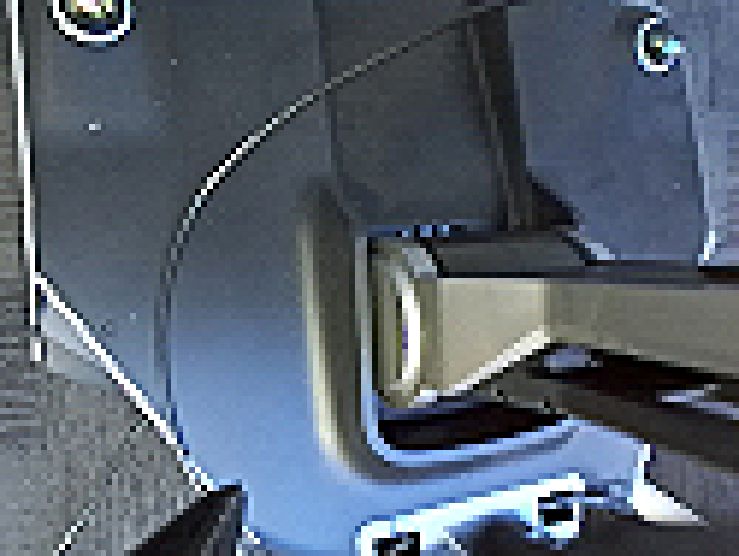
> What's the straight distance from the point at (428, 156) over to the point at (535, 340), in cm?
I'd say 25.7 centimeters.
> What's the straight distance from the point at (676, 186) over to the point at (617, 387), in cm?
I'd say 40.9 centimeters.
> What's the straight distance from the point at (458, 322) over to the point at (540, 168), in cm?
I'd say 24.6 centimeters.
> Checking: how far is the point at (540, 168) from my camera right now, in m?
I'd say 0.524 meters.
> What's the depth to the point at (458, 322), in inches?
Looks like 13.6 inches.
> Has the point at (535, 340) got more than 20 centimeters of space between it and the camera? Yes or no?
Yes.
